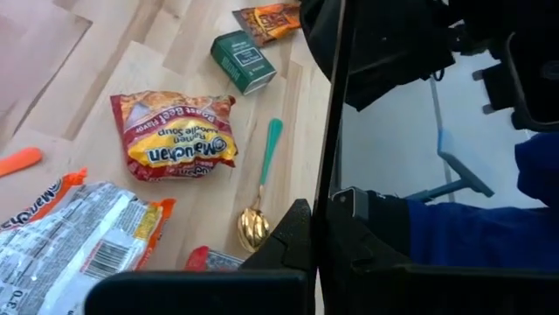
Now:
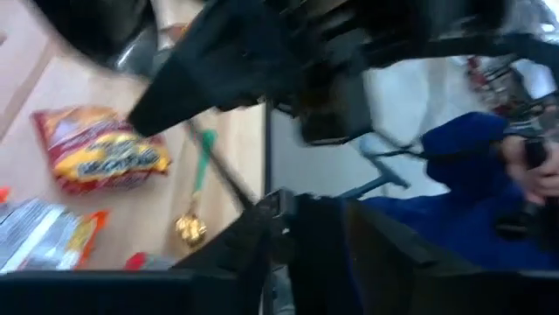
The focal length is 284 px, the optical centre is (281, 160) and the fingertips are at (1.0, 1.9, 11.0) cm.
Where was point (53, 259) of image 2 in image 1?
[123, 246]
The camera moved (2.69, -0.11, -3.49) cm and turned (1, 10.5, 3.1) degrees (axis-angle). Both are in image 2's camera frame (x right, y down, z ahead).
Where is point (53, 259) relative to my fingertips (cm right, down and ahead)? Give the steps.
Same point in image 1: (123, 246)
Lens distortion: small
Corrected for the turn = (123, 246) rotated by (-1, -10.5, -3.1) degrees = (51, 274)
Parallax in y = 274 − 259 = 15 px
Pixels from centre = 274 − 160 = 114 px
Depth = (focal length × move down − pixels from centre × move ahead) ÷ parallax = (284 × (-0.11) − 114 × (-3.49)) ÷ 15 = (-31.24 − (-397.86)) ÷ 15 = 366.62 ÷ 15 = 24.4 cm
Right of the camera ≈ -19.9 cm
Down from the camera ≈ 8.7 cm
Offset = (right, down, depth) − fingertips = (-19.9, 8.7, 24.4) − (1.0, 1.9, 11.0) = (-20.9, 6.8, 13.4) cm
Would closing now pinch that exact spot? no
